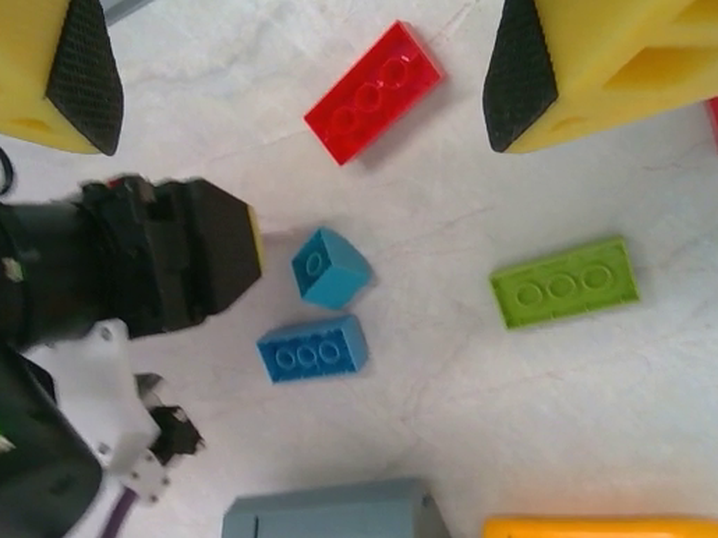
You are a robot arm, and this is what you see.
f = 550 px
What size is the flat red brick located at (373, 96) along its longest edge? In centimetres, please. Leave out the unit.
6.5
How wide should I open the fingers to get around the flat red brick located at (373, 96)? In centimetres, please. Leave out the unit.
3.3
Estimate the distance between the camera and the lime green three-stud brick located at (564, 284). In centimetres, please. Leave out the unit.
27.0
